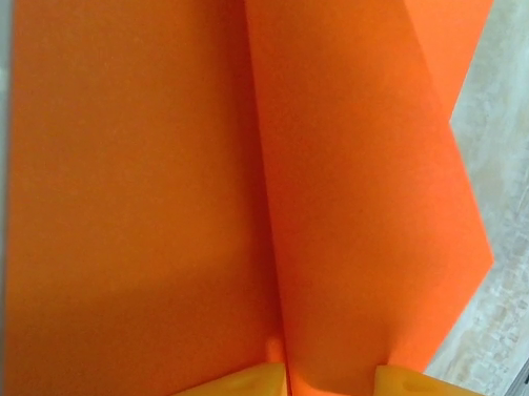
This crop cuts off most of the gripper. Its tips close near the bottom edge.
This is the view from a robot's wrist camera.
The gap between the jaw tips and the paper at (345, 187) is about 4.5 centimetres.
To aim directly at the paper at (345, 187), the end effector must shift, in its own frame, up.
